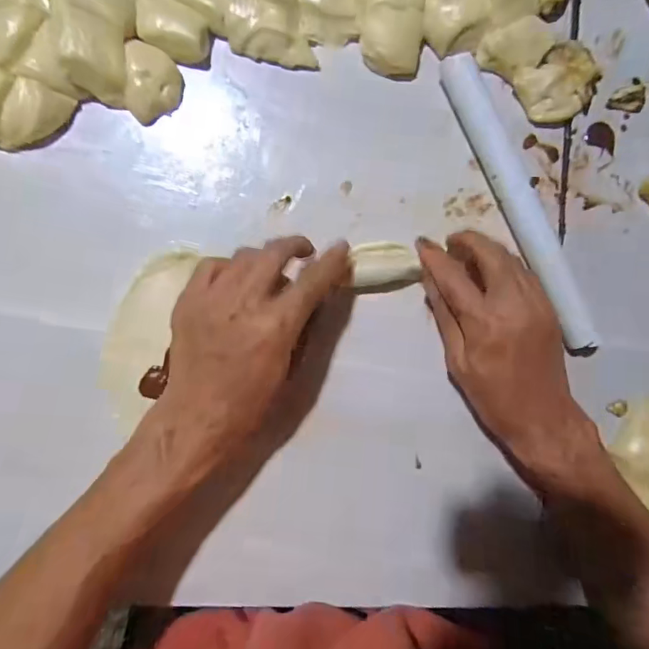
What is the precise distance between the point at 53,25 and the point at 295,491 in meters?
0.41

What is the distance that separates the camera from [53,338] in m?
0.35

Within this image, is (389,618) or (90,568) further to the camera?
(389,618)

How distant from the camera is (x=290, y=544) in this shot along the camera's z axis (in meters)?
0.44

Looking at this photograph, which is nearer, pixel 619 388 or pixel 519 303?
pixel 519 303

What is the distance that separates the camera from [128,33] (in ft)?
1.06

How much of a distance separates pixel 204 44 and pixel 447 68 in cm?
17.8

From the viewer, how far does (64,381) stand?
35.3 cm

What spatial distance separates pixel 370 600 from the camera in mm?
416

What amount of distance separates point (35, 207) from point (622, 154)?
44.1 centimetres

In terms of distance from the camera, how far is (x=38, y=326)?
1.139ft

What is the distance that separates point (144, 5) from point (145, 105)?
0.07 meters

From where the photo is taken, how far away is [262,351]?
0.27 m

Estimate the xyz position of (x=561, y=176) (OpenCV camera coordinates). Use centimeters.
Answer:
(18.7, -11.7, 35.8)

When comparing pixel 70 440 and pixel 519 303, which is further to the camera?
pixel 70 440

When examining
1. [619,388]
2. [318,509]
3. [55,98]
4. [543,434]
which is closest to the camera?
[543,434]

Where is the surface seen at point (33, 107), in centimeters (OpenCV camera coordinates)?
(-19.6, -14.8, 32.6)

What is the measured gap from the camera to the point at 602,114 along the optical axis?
1.154 ft

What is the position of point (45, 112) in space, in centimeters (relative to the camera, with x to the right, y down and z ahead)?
(-19.0, -14.6, 32.9)

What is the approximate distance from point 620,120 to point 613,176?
4.4 centimetres

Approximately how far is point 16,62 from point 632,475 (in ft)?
1.77

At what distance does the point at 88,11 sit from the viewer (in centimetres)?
31.0

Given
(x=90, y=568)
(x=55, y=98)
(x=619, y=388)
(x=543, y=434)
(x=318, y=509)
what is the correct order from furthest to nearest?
(x=318, y=509) > (x=619, y=388) > (x=55, y=98) > (x=543, y=434) > (x=90, y=568)
